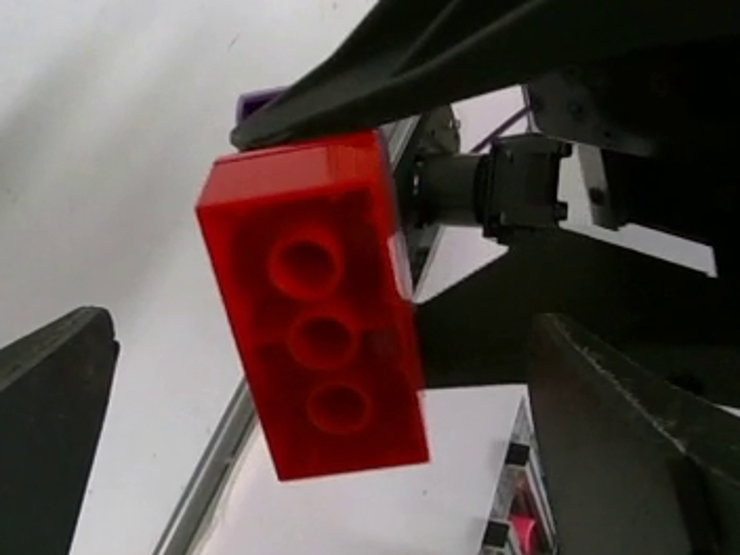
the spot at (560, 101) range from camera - 205 mm.
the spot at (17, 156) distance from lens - 342 mm.
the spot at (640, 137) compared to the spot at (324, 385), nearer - The spot at (324, 385).
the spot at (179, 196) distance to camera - 440 mm.
